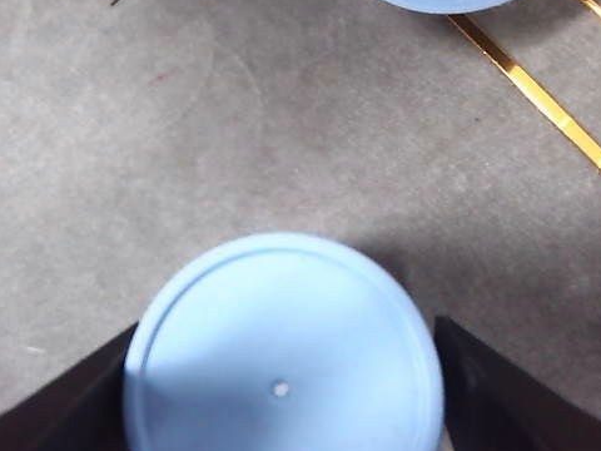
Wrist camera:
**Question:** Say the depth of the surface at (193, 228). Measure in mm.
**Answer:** Roughly 219mm from the viewpoint.

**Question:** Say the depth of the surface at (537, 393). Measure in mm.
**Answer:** Roughly 91mm from the viewpoint.

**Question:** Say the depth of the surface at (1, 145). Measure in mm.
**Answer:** Roughly 237mm from the viewpoint.

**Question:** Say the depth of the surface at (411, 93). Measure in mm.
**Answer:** Roughly 214mm from the viewpoint.

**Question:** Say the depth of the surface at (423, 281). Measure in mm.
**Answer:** Roughly 203mm from the viewpoint.

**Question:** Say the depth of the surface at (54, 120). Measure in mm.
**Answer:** Roughly 235mm from the viewpoint.

